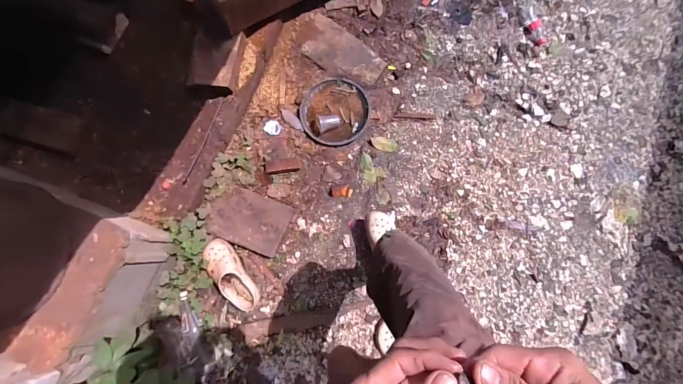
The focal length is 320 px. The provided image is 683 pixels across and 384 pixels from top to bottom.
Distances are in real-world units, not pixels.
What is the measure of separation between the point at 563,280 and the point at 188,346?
1452 millimetres

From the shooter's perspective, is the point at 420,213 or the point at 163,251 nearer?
the point at 163,251

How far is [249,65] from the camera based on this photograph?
1302 mm

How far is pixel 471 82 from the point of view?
143.5 centimetres

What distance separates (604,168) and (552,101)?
14.34 inches

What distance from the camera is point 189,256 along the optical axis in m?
1.19

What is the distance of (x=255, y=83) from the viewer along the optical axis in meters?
1.35

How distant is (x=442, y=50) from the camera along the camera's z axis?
146.9cm

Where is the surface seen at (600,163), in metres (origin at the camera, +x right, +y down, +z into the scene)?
(1.127, -0.124, 1.380)

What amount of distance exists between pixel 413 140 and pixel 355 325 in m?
0.79

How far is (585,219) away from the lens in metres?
1.30

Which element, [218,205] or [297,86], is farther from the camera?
[297,86]

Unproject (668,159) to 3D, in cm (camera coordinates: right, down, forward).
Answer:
(144.3, -14.3, 140.0)

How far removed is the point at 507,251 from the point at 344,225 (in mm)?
659

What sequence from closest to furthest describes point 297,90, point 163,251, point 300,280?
point 163,251 → point 300,280 → point 297,90

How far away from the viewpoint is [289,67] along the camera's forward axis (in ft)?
4.61

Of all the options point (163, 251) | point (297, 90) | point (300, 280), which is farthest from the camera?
point (297, 90)

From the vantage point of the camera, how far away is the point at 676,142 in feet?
4.67

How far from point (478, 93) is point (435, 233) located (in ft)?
2.20

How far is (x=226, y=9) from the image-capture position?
3.707ft

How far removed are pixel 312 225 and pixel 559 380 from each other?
44.15 inches

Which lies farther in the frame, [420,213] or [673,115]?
[673,115]

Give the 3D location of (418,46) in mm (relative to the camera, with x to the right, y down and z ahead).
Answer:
(355, -675, 1467)
